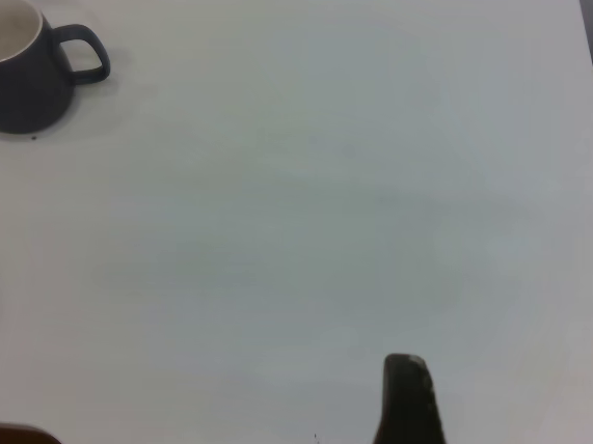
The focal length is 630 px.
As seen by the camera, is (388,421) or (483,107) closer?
(388,421)

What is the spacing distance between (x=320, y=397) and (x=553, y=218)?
0.25m

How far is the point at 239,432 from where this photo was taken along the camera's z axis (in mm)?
446

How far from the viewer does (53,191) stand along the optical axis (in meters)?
0.54

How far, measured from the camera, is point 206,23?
634 millimetres

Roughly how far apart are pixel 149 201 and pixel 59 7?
24.8cm

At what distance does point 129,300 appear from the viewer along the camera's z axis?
1.611ft

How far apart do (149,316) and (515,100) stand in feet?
1.27

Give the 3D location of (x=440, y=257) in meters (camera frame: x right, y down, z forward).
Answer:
(0.118, 0.029, 0.516)

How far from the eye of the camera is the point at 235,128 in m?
0.57

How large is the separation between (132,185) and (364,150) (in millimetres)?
204

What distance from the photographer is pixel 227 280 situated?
50.1cm

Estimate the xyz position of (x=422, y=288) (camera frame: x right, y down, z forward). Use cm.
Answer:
(10.0, 5.4, 50.3)

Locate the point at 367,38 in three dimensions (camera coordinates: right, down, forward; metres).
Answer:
(0.070, -0.182, 0.631)

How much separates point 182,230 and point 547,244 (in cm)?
30.3

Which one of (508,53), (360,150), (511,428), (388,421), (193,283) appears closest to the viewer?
(388,421)

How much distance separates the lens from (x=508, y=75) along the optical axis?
2.014 feet

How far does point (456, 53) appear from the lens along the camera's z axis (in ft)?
2.05

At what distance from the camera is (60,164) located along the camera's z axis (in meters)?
0.55

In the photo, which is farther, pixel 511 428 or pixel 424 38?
pixel 424 38

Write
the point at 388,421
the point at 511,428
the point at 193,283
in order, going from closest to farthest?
the point at 388,421, the point at 511,428, the point at 193,283

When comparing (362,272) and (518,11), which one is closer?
(362,272)

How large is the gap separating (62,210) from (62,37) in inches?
5.58
